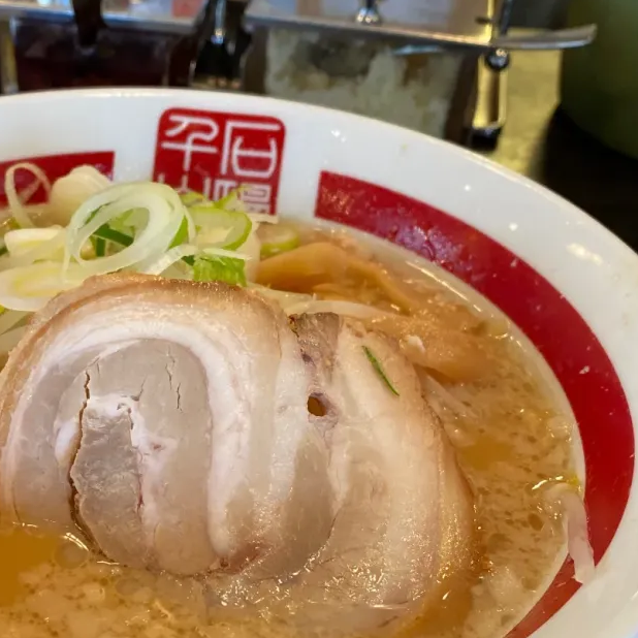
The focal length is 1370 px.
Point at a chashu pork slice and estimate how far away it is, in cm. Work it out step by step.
Location: (162, 428)
Edge pixels: (1, 381), (328, 481)
Apparent span = sqrt((328 - 1)^2 + (481 - 381)^2) = 342 px
Real span: about 8.1 cm
Depth = focal length * real span / apparent span = 1370 * 8.1 / 342 = 32.4 cm
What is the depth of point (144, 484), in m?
0.329
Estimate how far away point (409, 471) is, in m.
0.325
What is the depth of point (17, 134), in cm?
42.1
